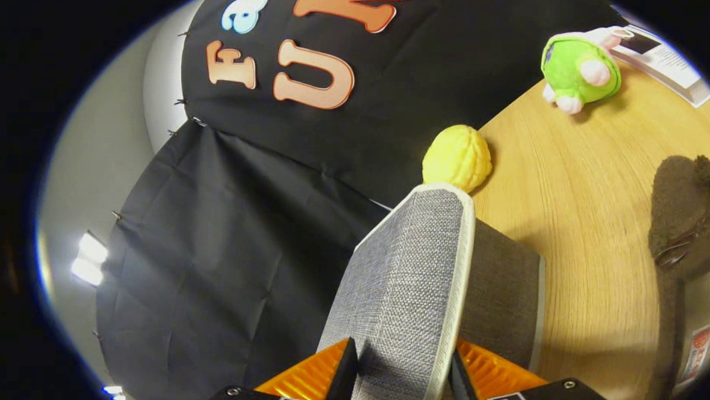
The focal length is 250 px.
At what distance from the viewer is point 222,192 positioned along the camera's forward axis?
104.0cm

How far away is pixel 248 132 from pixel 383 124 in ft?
2.30

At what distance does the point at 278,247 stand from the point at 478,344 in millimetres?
902

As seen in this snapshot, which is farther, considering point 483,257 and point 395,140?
point 395,140

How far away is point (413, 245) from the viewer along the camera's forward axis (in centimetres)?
15.1

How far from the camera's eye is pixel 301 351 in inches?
30.81

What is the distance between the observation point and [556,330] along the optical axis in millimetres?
143

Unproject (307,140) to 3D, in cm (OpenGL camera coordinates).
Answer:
(-21.1, 30.0, -103.6)

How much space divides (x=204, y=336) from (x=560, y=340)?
1.18 meters

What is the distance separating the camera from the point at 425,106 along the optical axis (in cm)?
69.4

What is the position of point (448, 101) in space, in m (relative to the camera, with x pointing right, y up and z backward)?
(0.256, 0.346, -0.645)

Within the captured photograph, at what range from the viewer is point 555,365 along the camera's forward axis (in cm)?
11.4

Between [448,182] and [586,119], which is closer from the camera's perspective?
[586,119]

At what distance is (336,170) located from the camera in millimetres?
1109

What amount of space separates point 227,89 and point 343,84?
584 millimetres

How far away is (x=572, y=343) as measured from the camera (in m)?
0.12

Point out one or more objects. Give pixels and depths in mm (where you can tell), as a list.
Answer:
- red label [699, 348]
- brown fuzzy shoe [692, 211]
- green plush toy [579, 69]
- wooden table [588, 183]: 195 mm
- white booklet [665, 62]
- yellow ridged ball [456, 158]: 403 mm

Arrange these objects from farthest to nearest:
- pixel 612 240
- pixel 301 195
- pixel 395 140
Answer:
pixel 301 195 → pixel 395 140 → pixel 612 240
